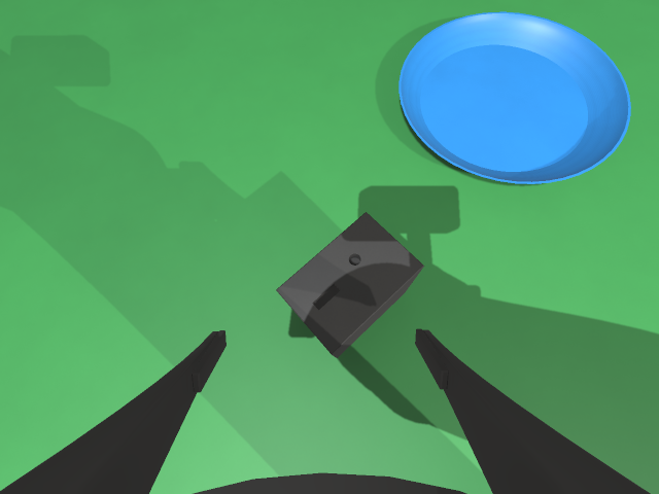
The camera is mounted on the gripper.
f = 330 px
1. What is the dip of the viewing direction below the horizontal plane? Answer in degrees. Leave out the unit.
69
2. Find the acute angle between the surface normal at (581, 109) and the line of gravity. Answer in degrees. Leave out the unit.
0
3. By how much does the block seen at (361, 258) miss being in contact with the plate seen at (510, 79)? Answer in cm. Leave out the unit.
9
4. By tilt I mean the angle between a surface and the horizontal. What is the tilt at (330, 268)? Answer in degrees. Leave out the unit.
0
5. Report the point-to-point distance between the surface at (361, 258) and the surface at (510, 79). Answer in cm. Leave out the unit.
23
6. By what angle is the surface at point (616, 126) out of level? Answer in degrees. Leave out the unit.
45
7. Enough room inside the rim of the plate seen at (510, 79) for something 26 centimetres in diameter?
no
